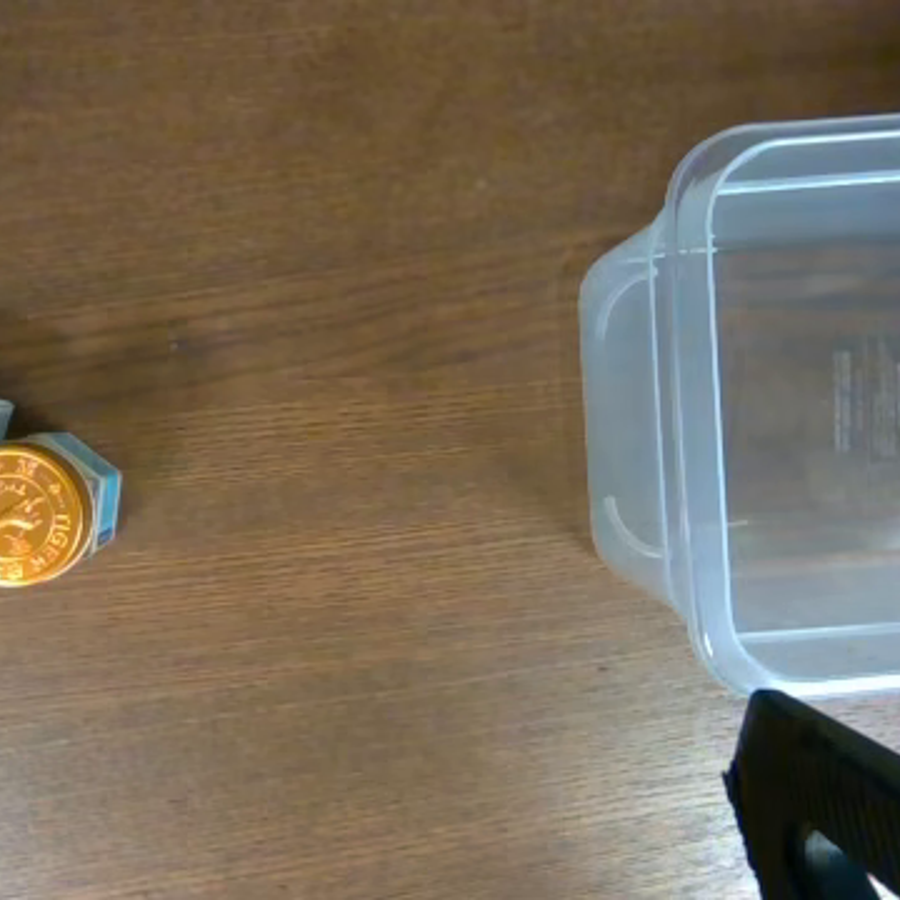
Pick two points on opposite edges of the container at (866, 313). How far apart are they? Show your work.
Physical size: about 13.2 cm
Opposite edges: (857, 119), (892, 688)
Size in pixels = sqrt((892 - 857)^2 + (688 - 119)^2) = 570 px
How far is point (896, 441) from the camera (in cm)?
28.9
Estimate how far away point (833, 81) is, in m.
0.28
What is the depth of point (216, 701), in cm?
27.7
